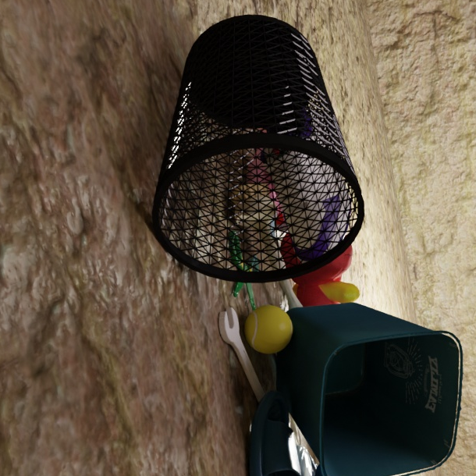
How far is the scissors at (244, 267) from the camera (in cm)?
98.8
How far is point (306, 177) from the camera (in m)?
0.937
